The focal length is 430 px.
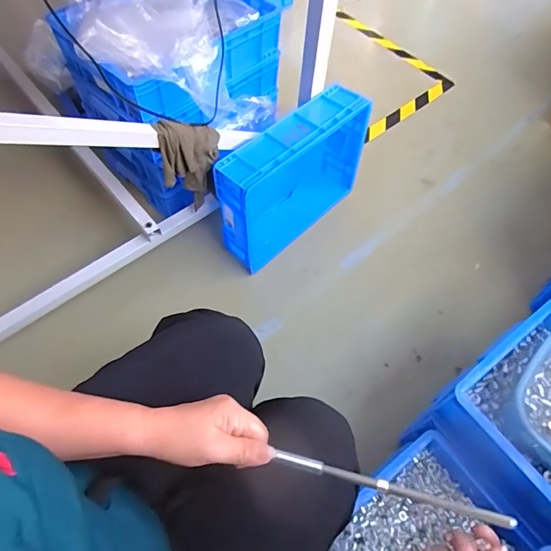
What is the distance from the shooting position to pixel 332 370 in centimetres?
97.0

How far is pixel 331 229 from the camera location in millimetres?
1423

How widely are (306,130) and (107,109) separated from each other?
18.20 inches

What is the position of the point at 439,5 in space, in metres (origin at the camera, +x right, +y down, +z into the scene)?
(0.709, -1.170, 1.844)

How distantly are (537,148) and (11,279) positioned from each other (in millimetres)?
1724

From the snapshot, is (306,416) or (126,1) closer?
(306,416)

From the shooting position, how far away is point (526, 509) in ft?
2.06

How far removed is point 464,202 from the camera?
1300 millimetres

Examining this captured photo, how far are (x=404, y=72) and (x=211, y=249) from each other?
1.00 metres

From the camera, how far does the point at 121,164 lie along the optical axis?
1072 millimetres

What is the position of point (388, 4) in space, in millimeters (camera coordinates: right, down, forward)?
(468, -1126, 1770)

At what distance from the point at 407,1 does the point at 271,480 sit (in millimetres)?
2001

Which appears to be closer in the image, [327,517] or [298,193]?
[327,517]

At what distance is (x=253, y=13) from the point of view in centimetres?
94.5

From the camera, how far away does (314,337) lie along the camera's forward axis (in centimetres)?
98.1

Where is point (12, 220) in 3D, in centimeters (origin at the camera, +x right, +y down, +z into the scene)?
(-73.0, -15.2, 118.0)

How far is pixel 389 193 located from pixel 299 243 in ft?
1.09

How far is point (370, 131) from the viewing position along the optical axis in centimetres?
133.9

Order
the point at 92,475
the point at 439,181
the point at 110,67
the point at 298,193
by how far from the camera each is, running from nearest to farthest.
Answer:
the point at 92,475 → the point at 110,67 → the point at 298,193 → the point at 439,181

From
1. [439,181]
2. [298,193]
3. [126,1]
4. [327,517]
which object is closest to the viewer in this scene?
[327,517]

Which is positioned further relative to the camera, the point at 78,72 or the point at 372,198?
the point at 372,198

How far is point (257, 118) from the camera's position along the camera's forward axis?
1.06m

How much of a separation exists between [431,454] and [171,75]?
0.82 m
